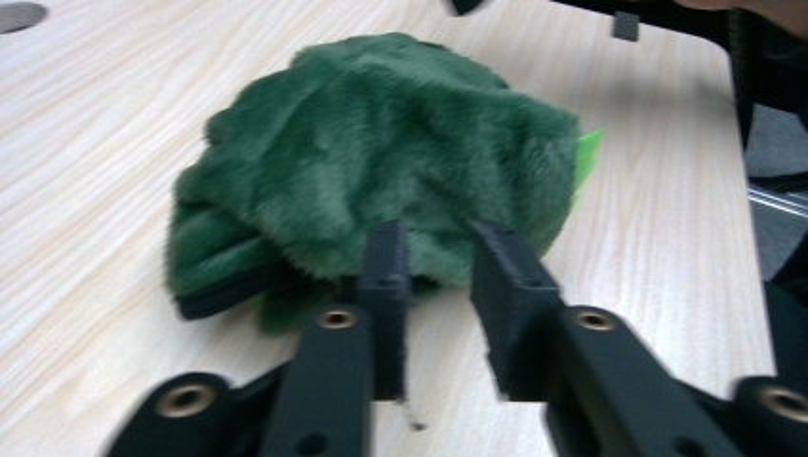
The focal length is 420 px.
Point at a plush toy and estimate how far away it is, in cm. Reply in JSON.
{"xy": [382, 134], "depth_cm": 14.5}
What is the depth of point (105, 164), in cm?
22.3
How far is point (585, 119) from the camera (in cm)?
27.3
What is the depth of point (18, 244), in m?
0.189
